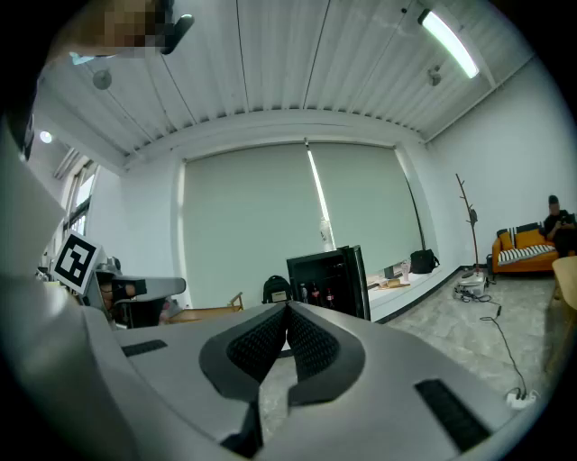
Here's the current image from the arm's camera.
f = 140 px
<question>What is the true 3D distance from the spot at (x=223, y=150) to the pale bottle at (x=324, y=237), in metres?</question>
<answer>1.796 m</answer>
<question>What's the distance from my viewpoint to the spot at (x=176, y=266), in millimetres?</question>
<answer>1208 mm</answer>
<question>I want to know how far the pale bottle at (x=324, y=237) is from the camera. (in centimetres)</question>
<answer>85.6 cm</answer>
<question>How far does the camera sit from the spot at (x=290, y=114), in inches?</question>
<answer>61.1 in</answer>
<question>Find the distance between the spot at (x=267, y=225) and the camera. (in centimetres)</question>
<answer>154.4 cm</answer>
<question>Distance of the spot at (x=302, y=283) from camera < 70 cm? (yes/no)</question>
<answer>no</answer>
